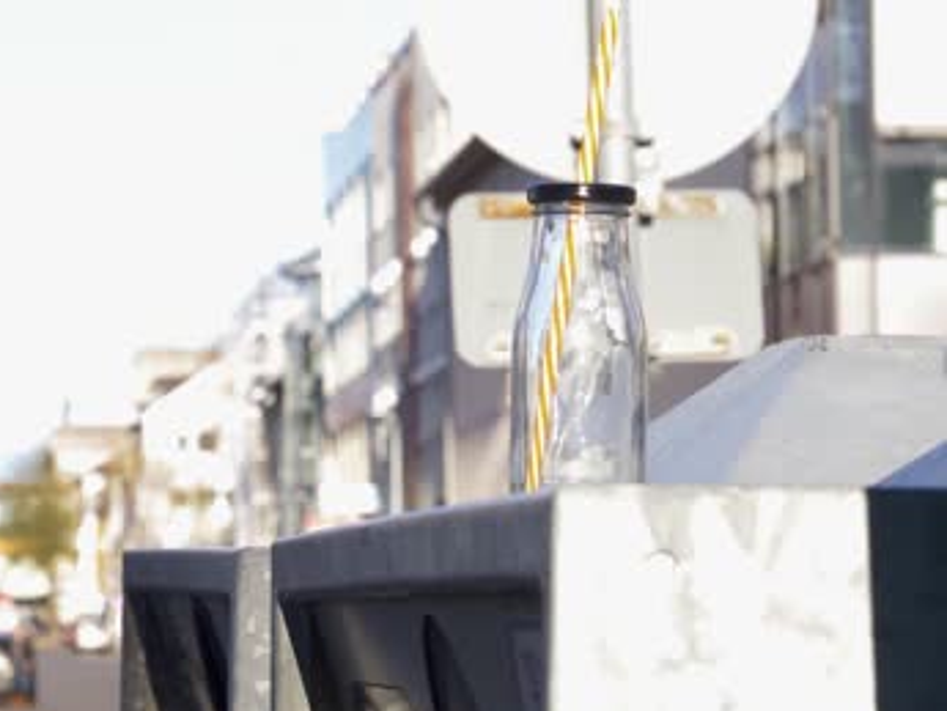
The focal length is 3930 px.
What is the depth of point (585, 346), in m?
2.846
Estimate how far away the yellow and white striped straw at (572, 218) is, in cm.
298.2
